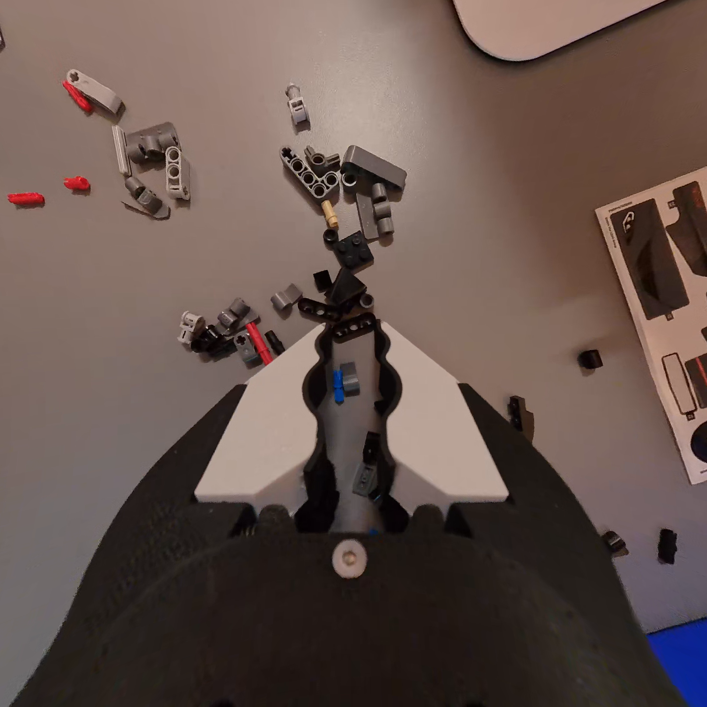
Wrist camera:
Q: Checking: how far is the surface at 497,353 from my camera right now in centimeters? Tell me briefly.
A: Along the camera's viewing axis, the surface at 497,353 is 15.4 cm out.
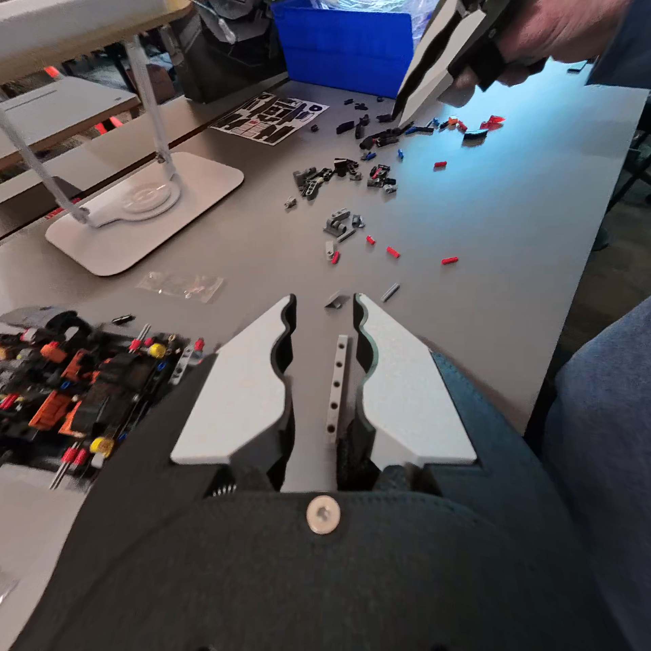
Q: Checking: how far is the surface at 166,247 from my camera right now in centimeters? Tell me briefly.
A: Along the camera's viewing axis, the surface at 166,247 is 31.6 cm out.
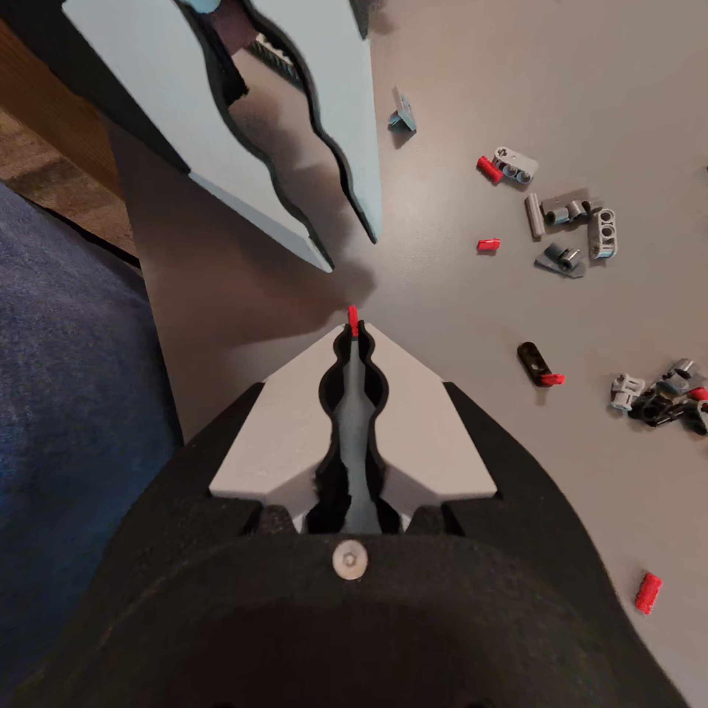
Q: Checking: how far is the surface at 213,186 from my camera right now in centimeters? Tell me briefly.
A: Along the camera's viewing axis, the surface at 213,186 is 10.5 cm out.
